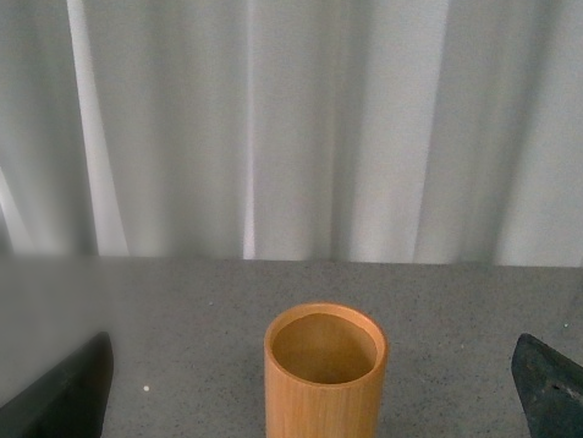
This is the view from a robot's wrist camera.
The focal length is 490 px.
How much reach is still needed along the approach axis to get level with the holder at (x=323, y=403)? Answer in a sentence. The remaining forward travel before the fingers are even with the holder at (x=323, y=403) is 13.3 cm.
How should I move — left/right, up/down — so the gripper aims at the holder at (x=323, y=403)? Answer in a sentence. To line the gripper up with the holder at (x=323, y=403), it should move 2.9 cm to the right and 16.9 cm down.
